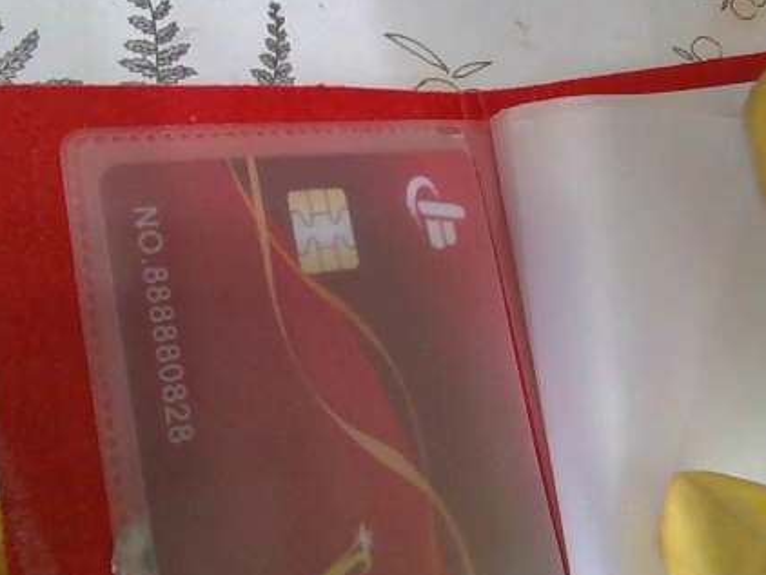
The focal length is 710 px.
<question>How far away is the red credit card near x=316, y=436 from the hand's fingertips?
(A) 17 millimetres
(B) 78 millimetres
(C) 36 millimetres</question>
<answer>(A) 17 millimetres</answer>
